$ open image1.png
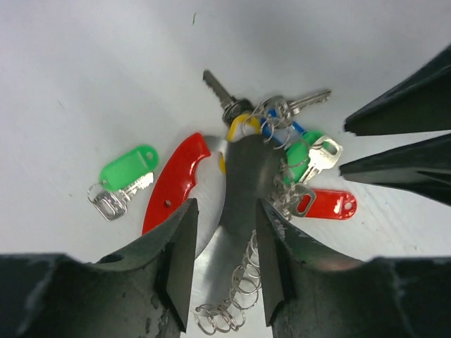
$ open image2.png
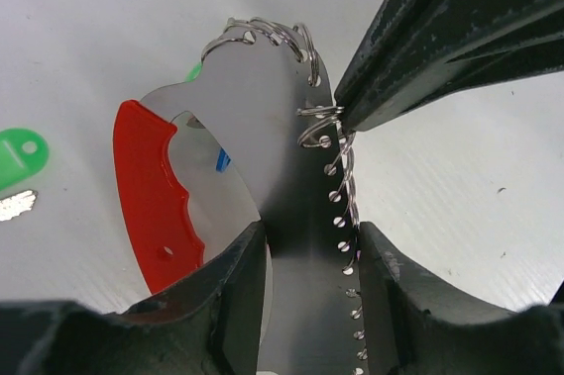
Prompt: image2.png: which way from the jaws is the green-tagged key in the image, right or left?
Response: left

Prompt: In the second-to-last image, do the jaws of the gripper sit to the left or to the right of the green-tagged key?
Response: left

